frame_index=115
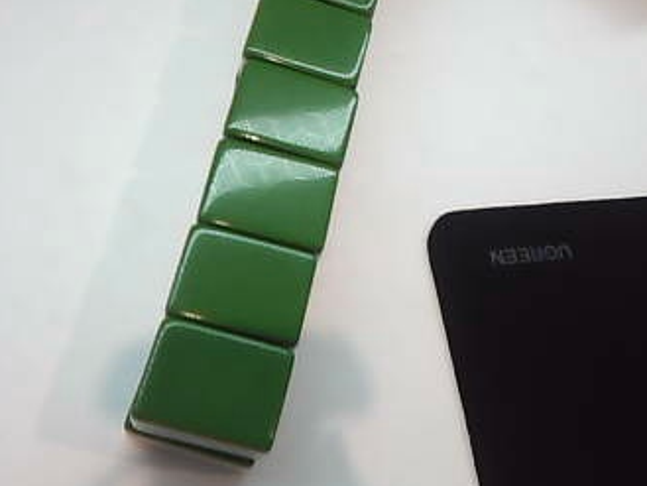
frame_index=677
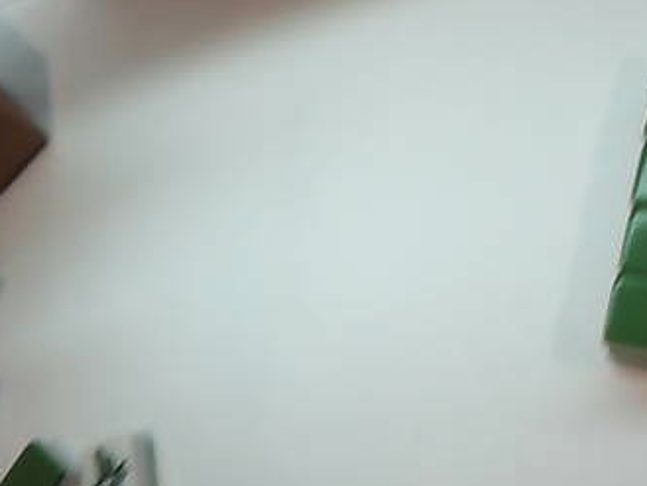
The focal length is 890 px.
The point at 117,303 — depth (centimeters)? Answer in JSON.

{"result_cm": 57.6}

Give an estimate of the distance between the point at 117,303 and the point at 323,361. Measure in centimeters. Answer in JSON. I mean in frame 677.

{"result_cm": 15.3}

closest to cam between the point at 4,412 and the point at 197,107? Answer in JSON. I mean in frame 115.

{"result": "point at 4,412"}

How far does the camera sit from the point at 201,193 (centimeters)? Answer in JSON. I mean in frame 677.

{"result_cm": 57.8}

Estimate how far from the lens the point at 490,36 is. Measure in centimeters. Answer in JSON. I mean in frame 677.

{"result_cm": 52.6}

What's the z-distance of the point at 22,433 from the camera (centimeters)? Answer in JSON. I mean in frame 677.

{"result_cm": 57.0}

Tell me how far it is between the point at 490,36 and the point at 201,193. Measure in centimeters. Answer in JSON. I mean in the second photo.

{"result_cm": 20.7}

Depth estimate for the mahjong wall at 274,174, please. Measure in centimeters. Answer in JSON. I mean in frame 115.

{"result_cm": 30.7}

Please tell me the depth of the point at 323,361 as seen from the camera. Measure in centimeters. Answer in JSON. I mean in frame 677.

{"result_cm": 50.0}

